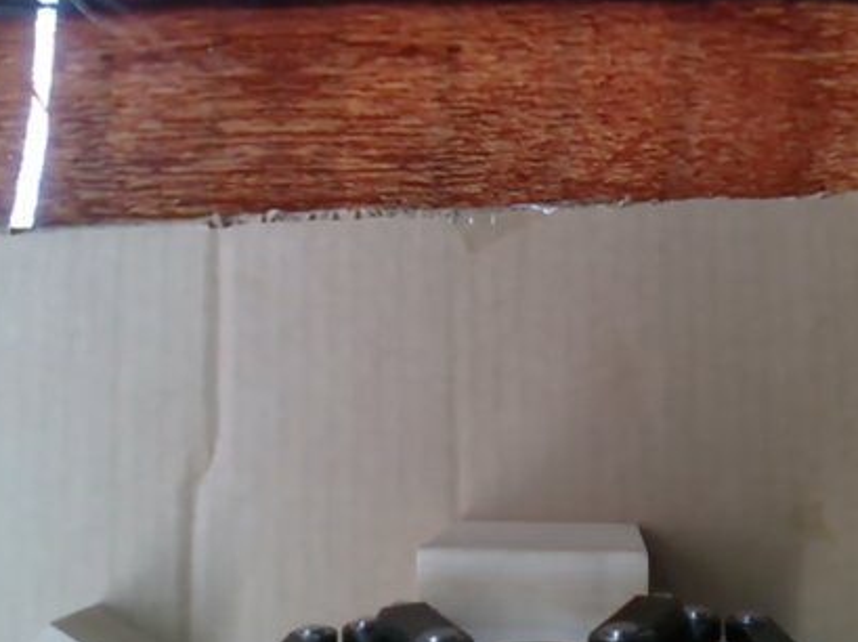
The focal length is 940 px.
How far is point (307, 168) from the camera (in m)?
0.323
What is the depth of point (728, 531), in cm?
30.4
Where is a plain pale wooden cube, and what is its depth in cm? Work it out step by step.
Pixel: (525, 580)
Endpoints: (418, 585), (647, 585)
Size in the image = 647 - 418 = 229 px
Real size: about 5.9 cm
Depth = focal length * real size / size in the image = 940 * 5.9 / 229 = 24.2 cm
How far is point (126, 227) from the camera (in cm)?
31.9
